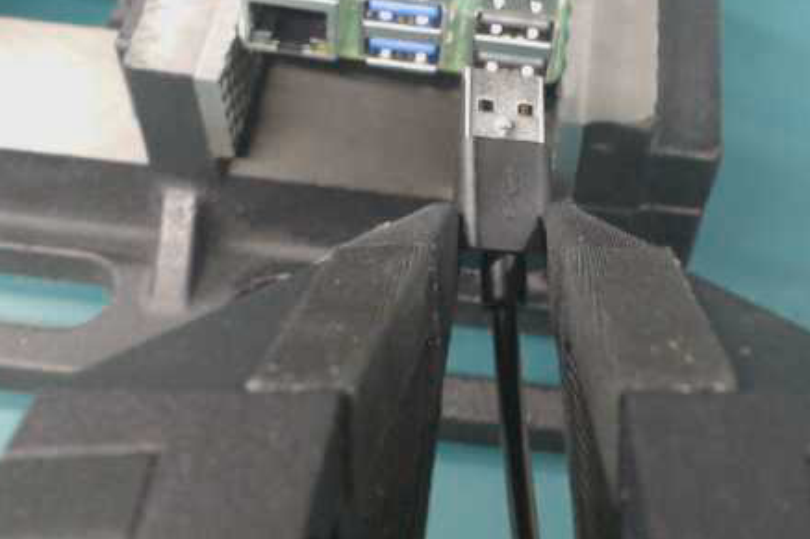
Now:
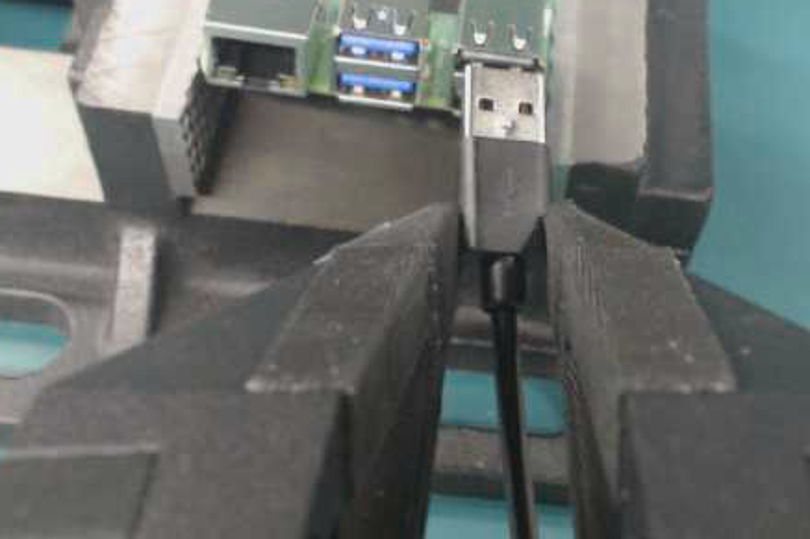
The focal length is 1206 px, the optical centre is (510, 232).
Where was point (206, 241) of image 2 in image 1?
[243, 201]
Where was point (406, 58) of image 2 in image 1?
[430, 22]
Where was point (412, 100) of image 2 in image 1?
[435, 64]
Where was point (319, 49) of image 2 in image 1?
[349, 16]
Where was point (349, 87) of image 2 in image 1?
[377, 51]
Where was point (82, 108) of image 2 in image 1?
[128, 72]
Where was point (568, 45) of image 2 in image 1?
[583, 14]
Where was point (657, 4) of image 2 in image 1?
out of view
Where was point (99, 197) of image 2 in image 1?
[143, 159]
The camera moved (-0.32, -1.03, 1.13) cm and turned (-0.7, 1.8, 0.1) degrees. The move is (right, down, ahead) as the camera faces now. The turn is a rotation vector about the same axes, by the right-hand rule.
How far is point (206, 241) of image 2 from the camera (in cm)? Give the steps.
Match in image 1: (243, 201)
Lens distortion: small
Corrected for the turn = (243, 201) rotated by (0.7, -1.8, -0.1) degrees = (203, 186)
Parallax in y = 186 - 241 = -55 px
Pixels from centre = 186 - 232 = -46 px
Depth = (focal length × move down - pixels from centre × move ahead) / parallax = (1206 × (-1.03) - (-46) × 1.13) / (-55) = (-1242.18 - (-51.98)) / (-55) = -1190.2 / (-55) = 21.6 cm
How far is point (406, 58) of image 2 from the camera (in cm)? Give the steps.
Match in image 1: (430, 22)
Lens distortion: small
Corrected for the turn = (430, 22) rotated by (0.7, -1.8, -0.1) degrees = (391, 6)
Parallax in y = 6 - 58 = -52 px
Pixels from centre = 6 - 232 = -226 px
Depth = (focal length × move down - pixels from centre × move ahead) / parallax = (1206 × (-1.03) - (-226) × 1.13) / (-52) = (-1242.18 - (-255.38)) / (-52) = -986.8 / (-52) = 19.0 cm
